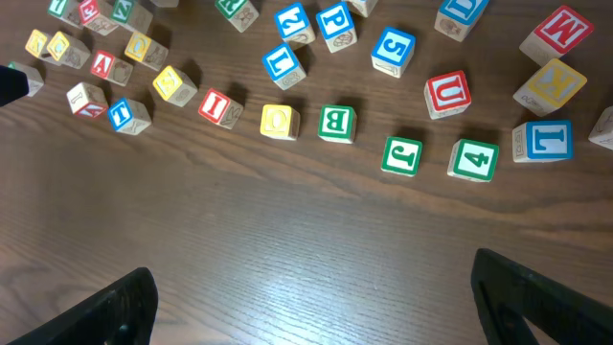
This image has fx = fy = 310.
Tell me how to nudge the arm so it's aiming right at the block seen at (x=556, y=36). Give it in centimeters. No need to be exact. right 20 / up 7
Along the gripper's forward direction, how far do the fingertips have left to the wooden cube seen at (x=220, y=109)? Give it in centimeters. No need to be exact. Number only. 25
how much further does the gripper need to advance to be level with the block seen at (x=556, y=36)
Give it in centimeters. No need to be exact. Number only. 19
Measure the sideways offset of the wooden cube seen at (x=220, y=109) from the jaws. Give it in centimeters. No need to be exact. left 9
